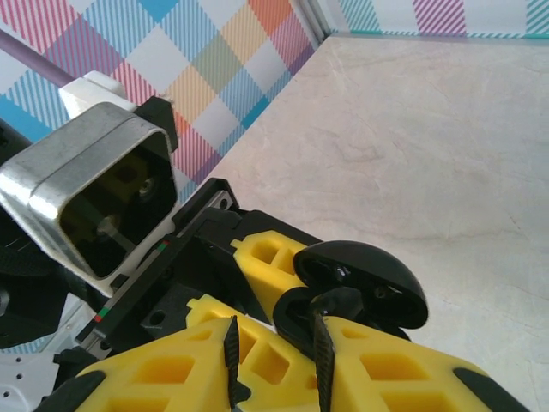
Could you estimate how far the surface at (93, 335) is from the camera? approximately 0.124 m
For my depth test, please say which of the surface at (435, 342) and the surface at (426, 213) is the farther object. the surface at (426, 213)
Please report the distance between the lens and the surface at (310, 219). approximately 0.509 m
Determine the distance from the surface at (435, 342) to the surface at (177, 25). approximately 0.650 m
